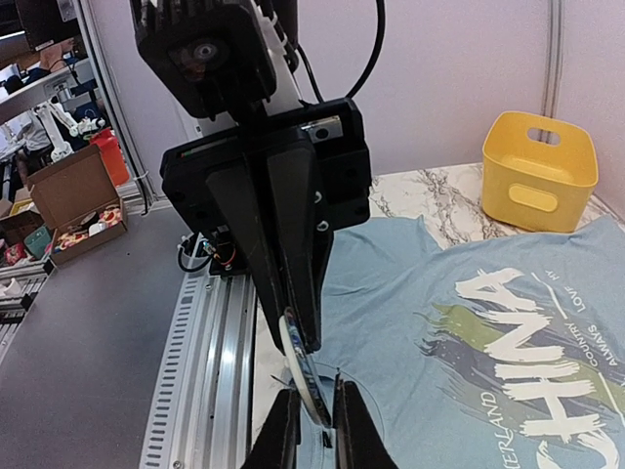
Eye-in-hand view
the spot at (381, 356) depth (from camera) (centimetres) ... 36.4
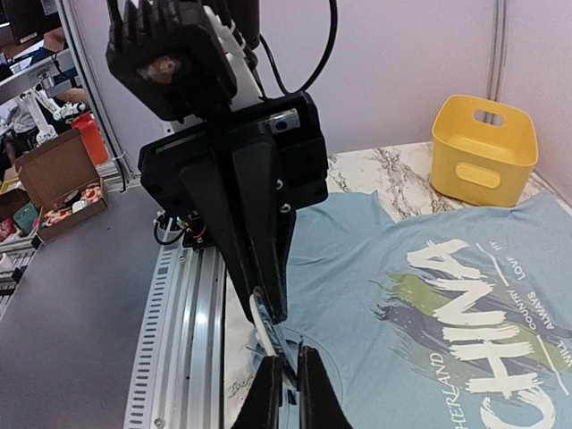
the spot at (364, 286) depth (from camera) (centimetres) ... 40.8
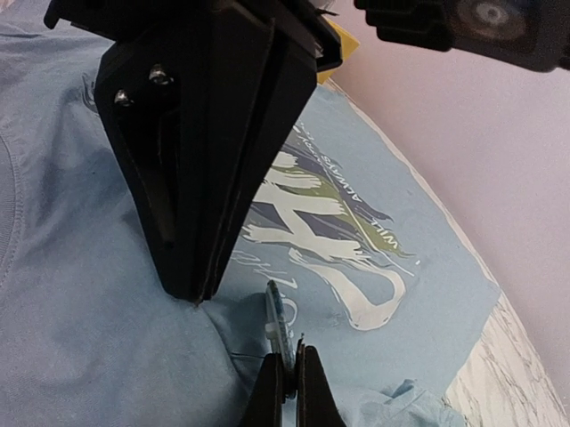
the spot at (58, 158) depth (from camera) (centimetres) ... 13.6
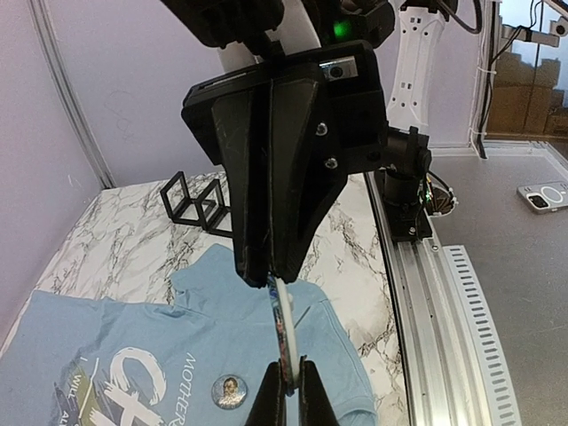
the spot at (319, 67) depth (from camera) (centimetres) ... 12.5
